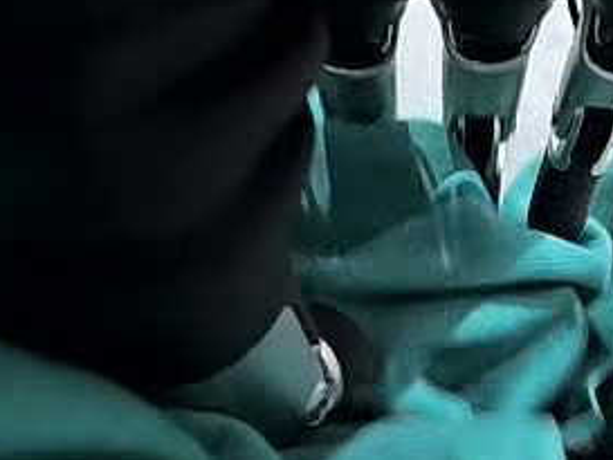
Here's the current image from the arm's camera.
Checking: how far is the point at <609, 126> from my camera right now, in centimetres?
Approx. 12.1 centimetres.
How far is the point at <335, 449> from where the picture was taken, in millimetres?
Approx. 86 millimetres.
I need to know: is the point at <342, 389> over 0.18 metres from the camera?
No.
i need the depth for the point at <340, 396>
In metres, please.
Approx. 0.098 metres.
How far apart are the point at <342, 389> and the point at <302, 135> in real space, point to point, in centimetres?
Approx. 4.0 centimetres.
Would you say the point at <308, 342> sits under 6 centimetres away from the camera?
No.
